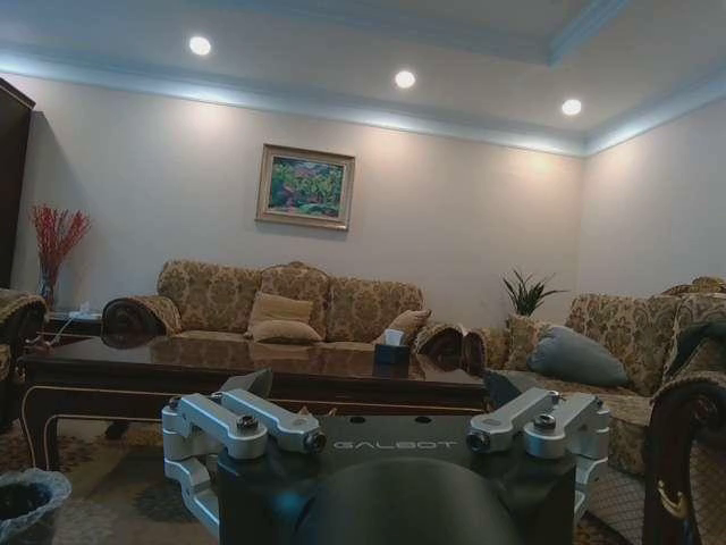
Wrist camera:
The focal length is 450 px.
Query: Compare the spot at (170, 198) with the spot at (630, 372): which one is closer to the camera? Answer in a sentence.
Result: Checking the spot at (170, 198) against the spot at (630, 372), the one with less depth is the spot at (630, 372).
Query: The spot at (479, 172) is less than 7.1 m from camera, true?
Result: yes
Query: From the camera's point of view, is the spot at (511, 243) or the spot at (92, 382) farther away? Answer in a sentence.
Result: Between the spot at (92, 382) and the spot at (511, 243), the greater distance from the camera belongs to the spot at (511, 243).
